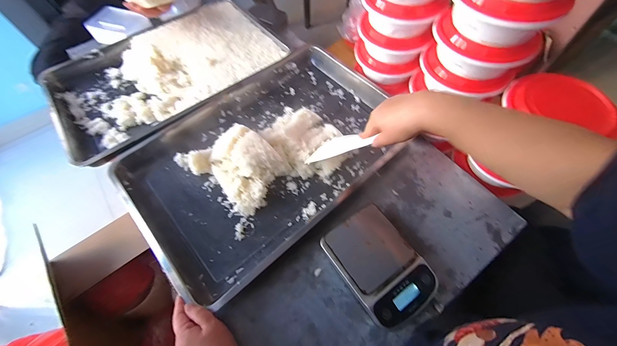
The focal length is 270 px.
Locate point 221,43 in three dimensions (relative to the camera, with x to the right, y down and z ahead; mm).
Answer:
(-248, -370, 769)

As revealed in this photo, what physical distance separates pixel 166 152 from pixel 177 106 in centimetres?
12.9

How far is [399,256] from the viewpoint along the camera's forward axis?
0.483m

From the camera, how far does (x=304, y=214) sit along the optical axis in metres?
0.550

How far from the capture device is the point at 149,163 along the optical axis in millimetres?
601

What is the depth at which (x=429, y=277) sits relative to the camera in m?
0.476

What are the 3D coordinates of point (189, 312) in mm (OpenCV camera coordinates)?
(-186, 218, 419)

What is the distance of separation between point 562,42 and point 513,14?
1138 millimetres

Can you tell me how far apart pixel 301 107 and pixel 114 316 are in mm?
769

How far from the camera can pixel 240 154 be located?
1.690 ft

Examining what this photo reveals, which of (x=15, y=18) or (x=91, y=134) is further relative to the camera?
(x=15, y=18)

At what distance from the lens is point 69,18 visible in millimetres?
878

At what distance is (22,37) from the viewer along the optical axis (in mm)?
1190

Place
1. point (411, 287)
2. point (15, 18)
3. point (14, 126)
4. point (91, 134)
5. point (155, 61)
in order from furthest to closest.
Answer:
point (14, 126) → point (15, 18) → point (155, 61) → point (91, 134) → point (411, 287)

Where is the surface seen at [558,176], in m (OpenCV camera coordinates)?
(0.257, 0.003, 0.276)

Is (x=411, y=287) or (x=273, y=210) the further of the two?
(x=273, y=210)

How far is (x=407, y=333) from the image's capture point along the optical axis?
0.454 m

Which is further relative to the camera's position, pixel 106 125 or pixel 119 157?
pixel 106 125

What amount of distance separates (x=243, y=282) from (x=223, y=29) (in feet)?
2.344

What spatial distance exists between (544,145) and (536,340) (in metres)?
0.182

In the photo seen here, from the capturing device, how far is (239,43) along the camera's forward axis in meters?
0.768

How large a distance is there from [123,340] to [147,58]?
0.784 meters

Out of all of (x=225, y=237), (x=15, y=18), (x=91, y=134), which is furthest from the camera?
(x=15, y=18)
